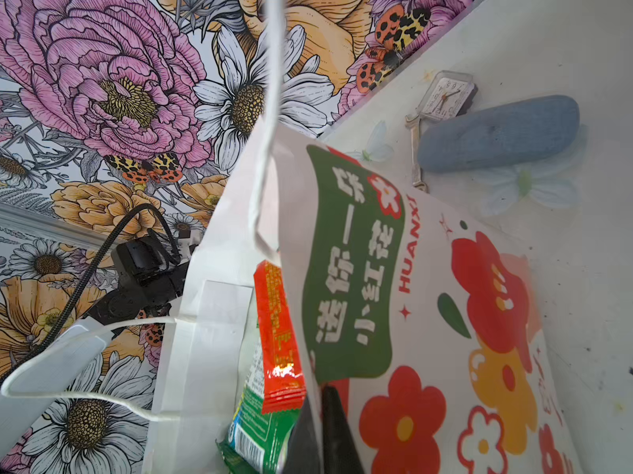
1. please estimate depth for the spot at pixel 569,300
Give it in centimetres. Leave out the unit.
23.4
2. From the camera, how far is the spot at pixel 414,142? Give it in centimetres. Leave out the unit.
40.9
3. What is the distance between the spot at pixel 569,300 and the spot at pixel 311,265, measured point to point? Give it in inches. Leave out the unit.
10.8
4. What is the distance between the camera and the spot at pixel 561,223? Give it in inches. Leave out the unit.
10.1
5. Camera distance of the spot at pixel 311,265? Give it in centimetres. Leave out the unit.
9.6
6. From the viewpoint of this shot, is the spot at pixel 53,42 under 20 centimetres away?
nope
